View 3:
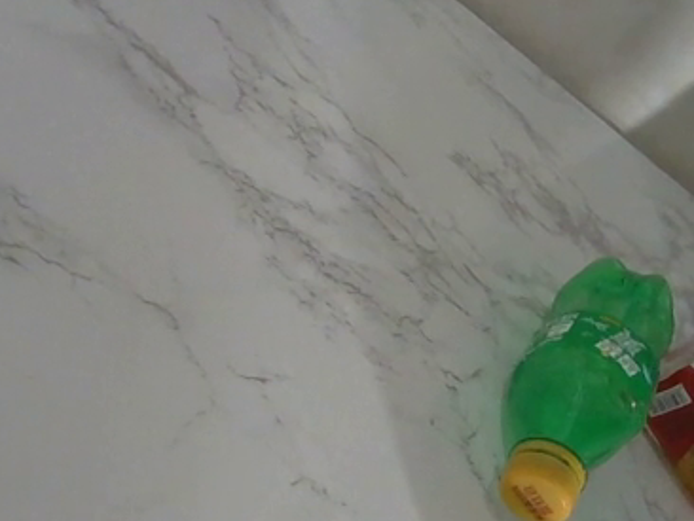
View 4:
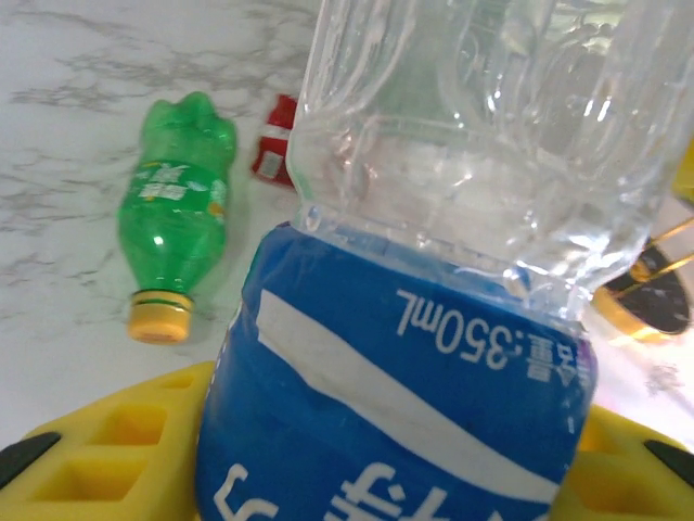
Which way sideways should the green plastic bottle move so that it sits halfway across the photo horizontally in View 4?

Right

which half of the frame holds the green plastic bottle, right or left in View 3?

Right

